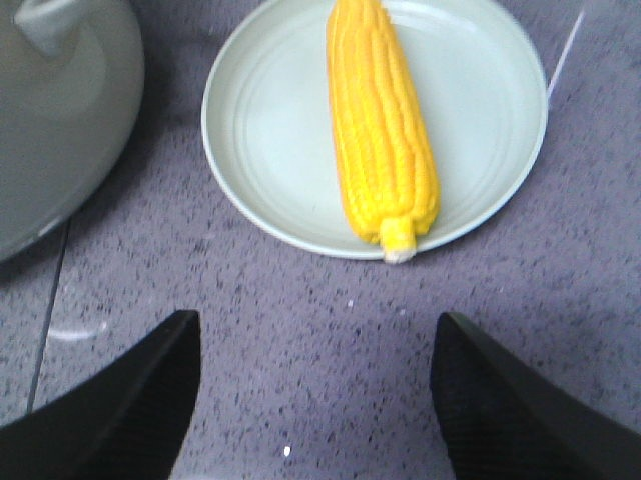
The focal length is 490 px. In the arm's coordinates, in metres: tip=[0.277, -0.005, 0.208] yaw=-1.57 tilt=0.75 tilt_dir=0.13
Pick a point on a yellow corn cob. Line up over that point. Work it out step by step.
Yellow corn cob: pixel (391, 192)
Going straight down, the gripper lands at: (347, 383)
Gap right in the image: about 0.023 m
Gap up in the image: about 0.082 m
Image right, in the arm's axes = (cos(yaw), sin(yaw)) = (cos(-1.57), sin(-1.57)) = (0.001, -1.000)
Image up, in the arm's axes = (-sin(yaw), cos(yaw)) = (1.000, 0.001)
Move = gap right * image right + gap up * image up = 0.023 * (0.001, -1.000) + 0.082 * (1.000, 0.001) = (0.082, -0.023) m
New position = tip + move = (0.277, -0.005) + (0.082, -0.023) = (0.359, -0.028) m
Length of the move = sqrt(0.082^2 + (-0.023)^2) = 0.085 m
Lined up before moving (within 0.02 m)? 0.085 >= 0.02, so no
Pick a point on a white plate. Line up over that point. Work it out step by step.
White plate: pixel (475, 65)
Going straight down, the gripper lands at: (347, 383)
Gap right in the image: about 0.079 m
Gap up in the image: about 0.187 m
Image right, in the arm's axes = (cos(yaw), sin(yaw)) = (cos(-1.57), sin(-1.57)) = (0.001, -1.000)
Image up, in the arm's axes = (-sin(yaw), cos(yaw)) = (1.000, 0.001)
Move = gap right * image right + gap up * image up = 0.079 * (0.001, -1.000) + 0.187 * (1.000, 0.001) = (0.187, -0.079) m
New position = tip + move = (0.277, -0.005) + (0.187, -0.079) = (0.464, -0.084) m
Length of the move = sqrt(0.187^2 + (-0.079)^2) = 0.203 m
Lined up before moving (within 0.02 m)? 0.203 >= 0.02, so no
